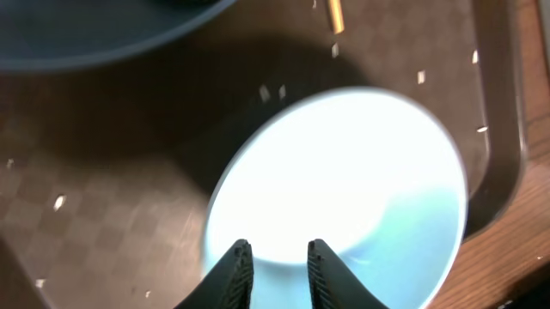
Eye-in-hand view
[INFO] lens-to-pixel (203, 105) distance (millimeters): 134
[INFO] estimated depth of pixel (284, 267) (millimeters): 145
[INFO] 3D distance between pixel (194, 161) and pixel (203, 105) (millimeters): 28
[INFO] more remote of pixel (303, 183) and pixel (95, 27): pixel (303, 183)
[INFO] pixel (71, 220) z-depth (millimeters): 129
